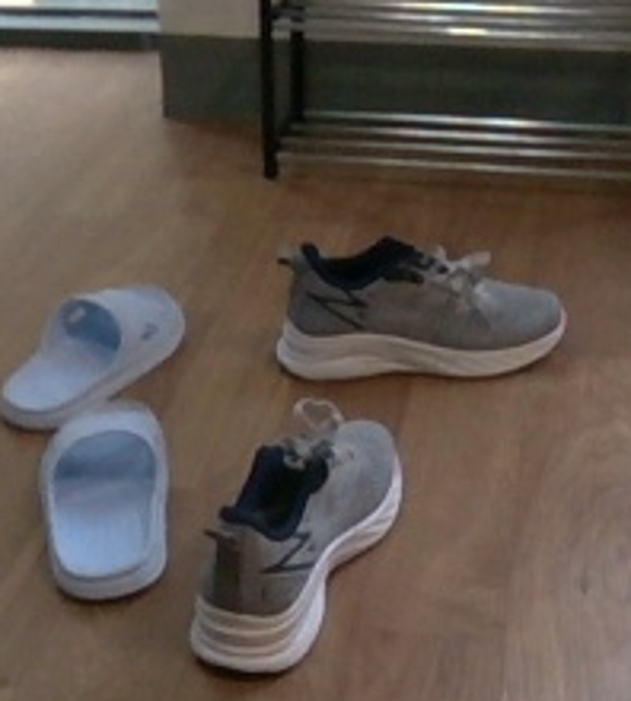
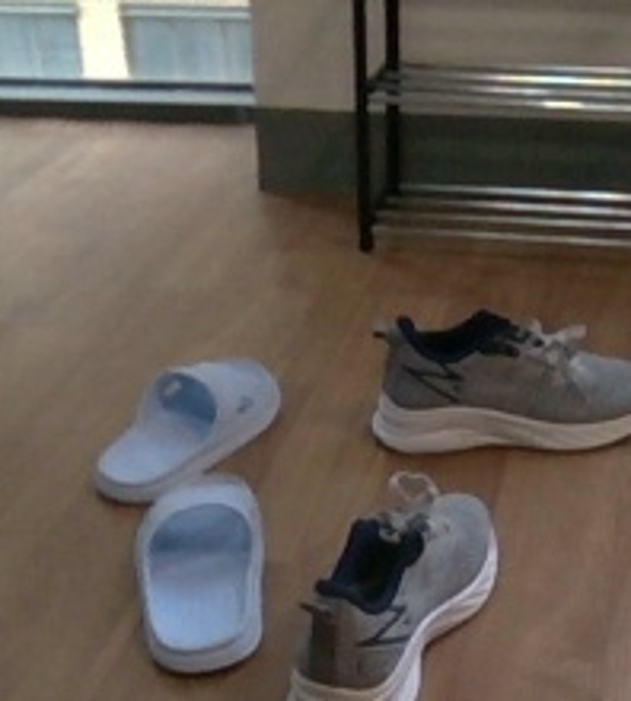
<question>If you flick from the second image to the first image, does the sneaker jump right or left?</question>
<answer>Left.</answer>
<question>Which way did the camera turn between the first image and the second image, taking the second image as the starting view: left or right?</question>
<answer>Right.</answer>
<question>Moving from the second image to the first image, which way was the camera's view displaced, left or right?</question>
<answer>Right.</answer>
